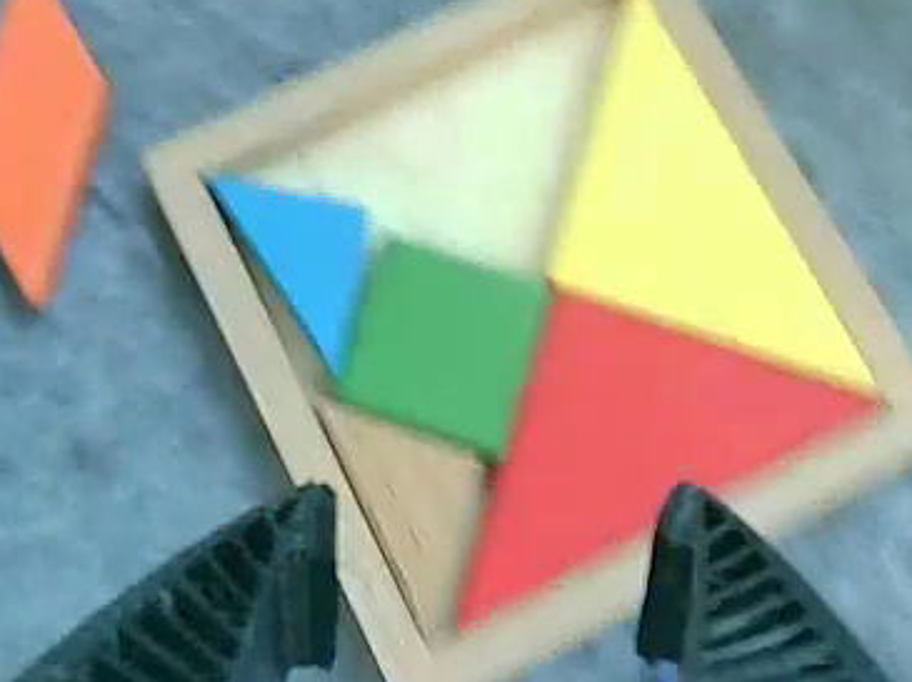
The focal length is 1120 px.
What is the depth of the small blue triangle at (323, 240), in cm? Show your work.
True size ≈ 2.4 cm
Opposite edges: (268, 278), (365, 212)
Apparent size = √((365 - 268)² + (278 - 212)²) = 117 px
Depth = focal length · true size / apparent size = 1120 · 2.4 / 117 = 23.0 cm
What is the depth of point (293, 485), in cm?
22.3
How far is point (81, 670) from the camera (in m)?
0.09
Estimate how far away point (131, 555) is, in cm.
22.0
